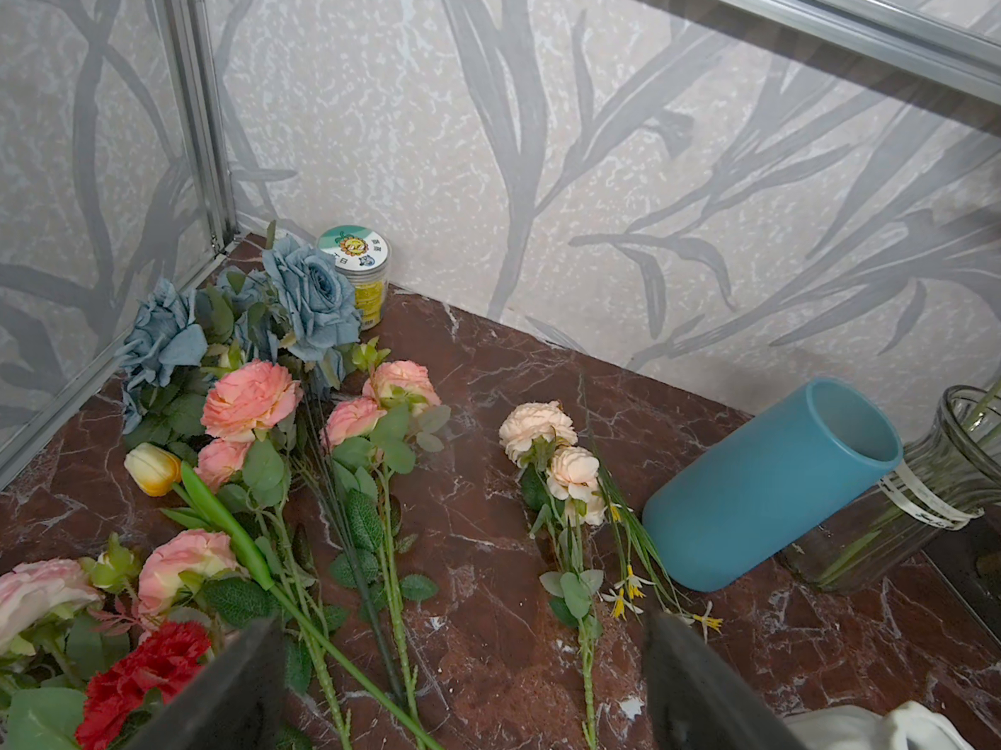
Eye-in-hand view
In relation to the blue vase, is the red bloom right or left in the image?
Left

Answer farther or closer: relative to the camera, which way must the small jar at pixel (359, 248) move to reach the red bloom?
Closer

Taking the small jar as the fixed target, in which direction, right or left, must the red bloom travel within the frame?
Right

